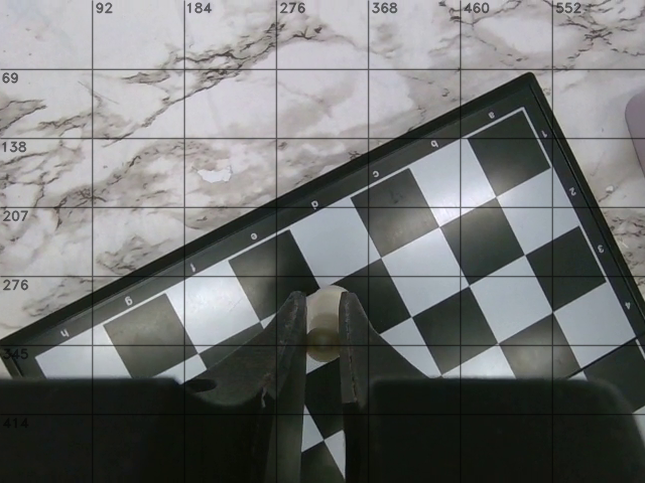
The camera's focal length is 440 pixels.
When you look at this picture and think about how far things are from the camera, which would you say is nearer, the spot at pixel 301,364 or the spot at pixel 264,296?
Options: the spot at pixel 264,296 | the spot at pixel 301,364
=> the spot at pixel 301,364
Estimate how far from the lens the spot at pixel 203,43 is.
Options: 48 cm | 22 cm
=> 22 cm
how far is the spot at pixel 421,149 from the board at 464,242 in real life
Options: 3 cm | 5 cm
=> 5 cm
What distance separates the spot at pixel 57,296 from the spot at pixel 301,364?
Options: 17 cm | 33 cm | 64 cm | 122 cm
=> 17 cm
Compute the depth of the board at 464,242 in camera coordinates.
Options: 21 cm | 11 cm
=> 21 cm
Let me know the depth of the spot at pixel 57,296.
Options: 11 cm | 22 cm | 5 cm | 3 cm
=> 22 cm
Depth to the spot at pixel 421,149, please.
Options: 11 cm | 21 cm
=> 21 cm
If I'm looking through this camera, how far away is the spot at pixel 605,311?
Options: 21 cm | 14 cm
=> 21 cm
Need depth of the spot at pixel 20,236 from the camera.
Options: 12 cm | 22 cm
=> 22 cm
